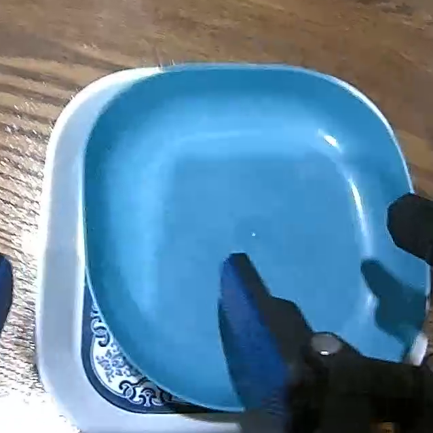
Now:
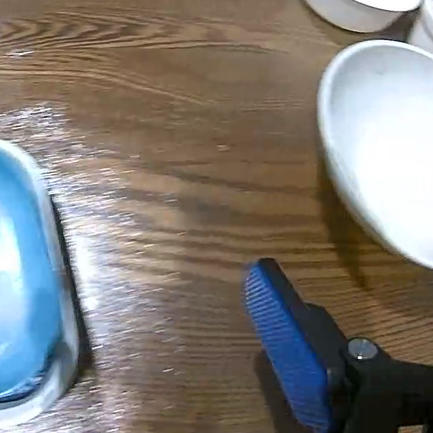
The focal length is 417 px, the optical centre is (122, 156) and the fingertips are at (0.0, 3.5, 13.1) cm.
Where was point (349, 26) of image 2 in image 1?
out of view
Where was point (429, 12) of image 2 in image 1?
out of view
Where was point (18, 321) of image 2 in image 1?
[363, 307]
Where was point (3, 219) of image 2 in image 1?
[348, 181]
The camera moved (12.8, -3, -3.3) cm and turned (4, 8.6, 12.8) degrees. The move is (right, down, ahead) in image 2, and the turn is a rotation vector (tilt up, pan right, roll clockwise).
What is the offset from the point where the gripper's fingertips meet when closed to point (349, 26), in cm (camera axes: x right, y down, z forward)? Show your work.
In image 1: out of view, so can't triangulate
Depth: about 27.5 cm
Right of the camera: about 17.5 cm
Down from the camera: about -10.0 cm
From the fingertips = (right, down, depth) - fingertips = (17.5, -10.0, 27.5) - (0.0, 3.5, 13.1) = (17.5, -13.5, 14.4) cm
If I closed now, would that point be between the fingertips? no
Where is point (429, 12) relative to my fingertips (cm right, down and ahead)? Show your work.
In image 1: out of view, so can't triangulate
Depth: about 21.8 cm
Right of the camera: about 21.3 cm
Down from the camera: about -10.0 cm
From the fingertips = (right, down, depth) - fingertips = (21.3, -10.0, 21.8) - (0.0, 3.5, 13.1) = (21.3, -13.5, 8.7) cm
If I closed now, would that point be between the fingertips? no
